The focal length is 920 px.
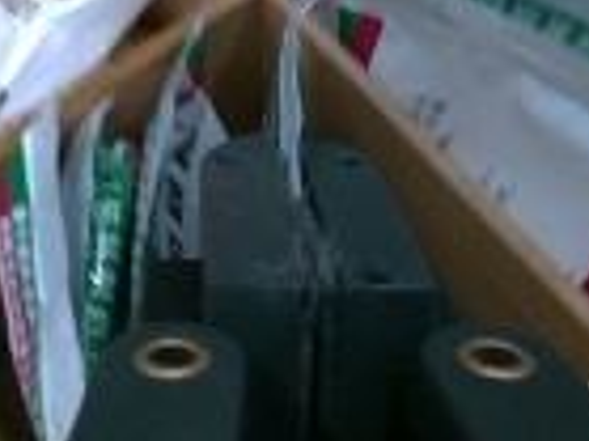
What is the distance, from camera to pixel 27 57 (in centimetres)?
14.3

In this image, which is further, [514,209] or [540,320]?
[514,209]

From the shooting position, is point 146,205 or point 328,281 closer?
point 328,281

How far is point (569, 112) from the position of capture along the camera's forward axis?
0.429 ft

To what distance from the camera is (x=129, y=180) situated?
0.394 ft

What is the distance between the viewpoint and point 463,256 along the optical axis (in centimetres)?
12.7

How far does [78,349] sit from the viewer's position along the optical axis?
99mm

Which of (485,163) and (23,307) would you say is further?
(485,163)

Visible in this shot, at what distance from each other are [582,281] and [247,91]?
0.06m

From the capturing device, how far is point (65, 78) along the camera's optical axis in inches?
5.89

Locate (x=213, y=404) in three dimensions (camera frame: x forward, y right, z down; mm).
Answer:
(67, -6, 13)

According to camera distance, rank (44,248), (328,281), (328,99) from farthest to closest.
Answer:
(328,99) → (44,248) → (328,281)

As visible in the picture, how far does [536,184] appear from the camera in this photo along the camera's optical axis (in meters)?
0.14

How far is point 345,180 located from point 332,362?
2.5 centimetres

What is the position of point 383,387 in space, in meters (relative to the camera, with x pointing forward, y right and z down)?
(0.081, 0.007, 0.014)

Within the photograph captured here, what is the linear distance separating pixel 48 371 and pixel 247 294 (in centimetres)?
3.3

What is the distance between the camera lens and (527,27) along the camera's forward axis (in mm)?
127

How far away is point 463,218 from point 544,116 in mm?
23

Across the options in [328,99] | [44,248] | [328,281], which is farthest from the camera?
[328,99]

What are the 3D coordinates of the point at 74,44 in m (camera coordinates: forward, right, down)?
(0.148, -0.036, -0.029)

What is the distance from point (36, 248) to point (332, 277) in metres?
0.04

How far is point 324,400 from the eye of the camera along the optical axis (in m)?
0.08
